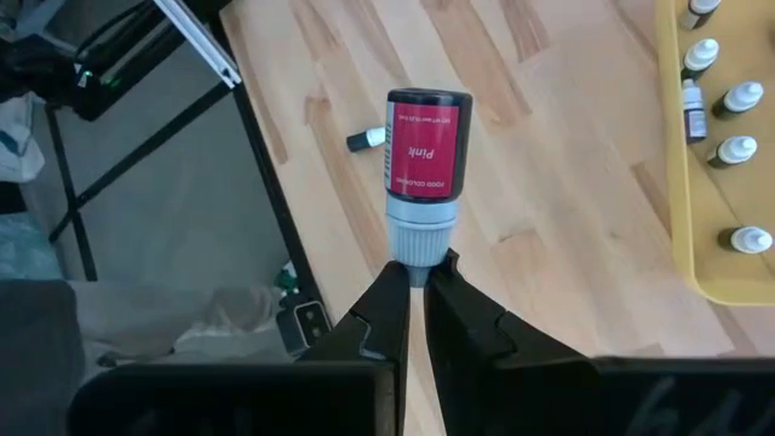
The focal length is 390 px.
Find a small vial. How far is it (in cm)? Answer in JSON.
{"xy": [744, 96], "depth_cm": 26.3}
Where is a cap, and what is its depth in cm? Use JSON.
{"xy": [704, 52], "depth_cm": 27.3}
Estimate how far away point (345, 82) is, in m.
0.43
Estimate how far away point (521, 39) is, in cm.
36.4
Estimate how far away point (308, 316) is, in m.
0.39
